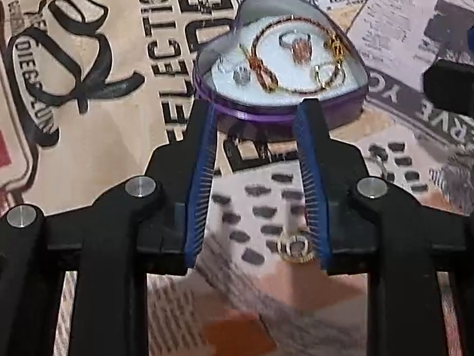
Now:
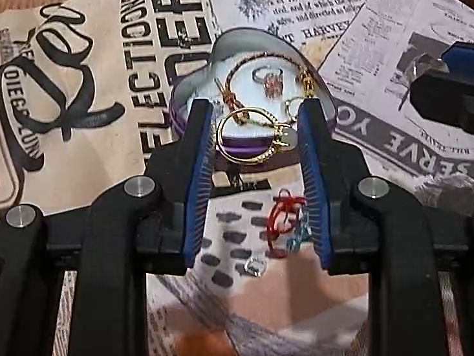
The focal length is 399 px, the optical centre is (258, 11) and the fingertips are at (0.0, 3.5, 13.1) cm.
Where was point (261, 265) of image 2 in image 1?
[293, 242]
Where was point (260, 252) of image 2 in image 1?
[293, 227]
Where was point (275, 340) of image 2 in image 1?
[311, 322]
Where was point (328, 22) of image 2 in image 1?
out of view
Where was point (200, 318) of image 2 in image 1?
[229, 300]
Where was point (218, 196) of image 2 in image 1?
[245, 169]
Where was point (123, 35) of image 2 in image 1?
[140, 1]
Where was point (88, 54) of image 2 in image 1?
[103, 22]
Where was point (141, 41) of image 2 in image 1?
[160, 7]
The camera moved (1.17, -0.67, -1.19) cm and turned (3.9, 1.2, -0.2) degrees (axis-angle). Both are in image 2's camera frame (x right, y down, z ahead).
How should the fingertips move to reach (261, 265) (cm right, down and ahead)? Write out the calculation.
In image 1: (293, 242)
Lens distortion: too large to triangulate
Estimated depth ≈ 17.3 cm
Right of the camera ≈ 0.1 cm
Down from the camera ≈ 12.9 cm
Offset = (right, down, depth) - fingertips = (0.1, 12.9, 17.3) - (0.0, 3.5, 13.1) = (0.1, 9.4, 4.2) cm
Would the fingertips close on that exact spot? no
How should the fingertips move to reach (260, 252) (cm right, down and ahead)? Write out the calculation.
In image 1: (293, 227)
Lens distortion: too large to triangulate
Estimated depth ≈ 18.0 cm
Right of the camera ≈ 0.1 cm
Down from the camera ≈ 12.5 cm
Offset = (right, down, depth) - fingertips = (0.1, 12.5, 18.0) - (0.0, 3.5, 13.1) = (0.1, 9.0, 4.9) cm
Would the fingertips close on that exact spot? no
